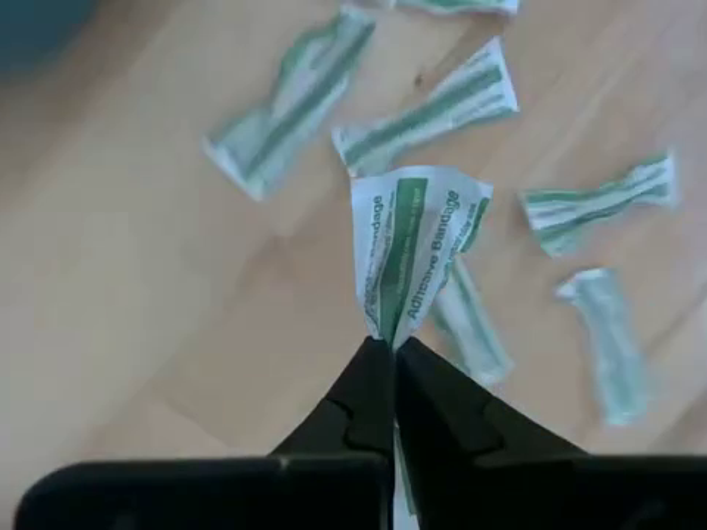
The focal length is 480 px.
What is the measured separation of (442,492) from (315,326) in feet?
0.500

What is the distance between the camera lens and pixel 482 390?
0.252 ft

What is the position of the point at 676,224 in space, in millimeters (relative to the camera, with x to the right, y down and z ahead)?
(164, -21, 244)

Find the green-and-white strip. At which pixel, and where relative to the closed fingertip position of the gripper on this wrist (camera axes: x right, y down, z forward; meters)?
(388, 331), offset (0.000, -0.005, -0.003)

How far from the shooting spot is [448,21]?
0.205 metres

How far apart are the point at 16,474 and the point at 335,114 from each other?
8.37 inches

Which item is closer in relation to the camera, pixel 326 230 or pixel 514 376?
pixel 326 230

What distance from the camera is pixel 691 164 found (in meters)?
0.239

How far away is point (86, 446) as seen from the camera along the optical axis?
0.210 m

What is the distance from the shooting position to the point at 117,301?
20.1cm

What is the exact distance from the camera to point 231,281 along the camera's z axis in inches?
8.18

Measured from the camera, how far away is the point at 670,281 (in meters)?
0.249

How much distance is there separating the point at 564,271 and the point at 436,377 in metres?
0.179

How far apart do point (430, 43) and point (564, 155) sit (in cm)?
8.2

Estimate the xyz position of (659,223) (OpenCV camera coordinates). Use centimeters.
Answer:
(15.4, -2.1, 24.2)

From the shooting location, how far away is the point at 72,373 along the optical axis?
0.203 metres

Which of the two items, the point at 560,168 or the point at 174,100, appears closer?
the point at 174,100
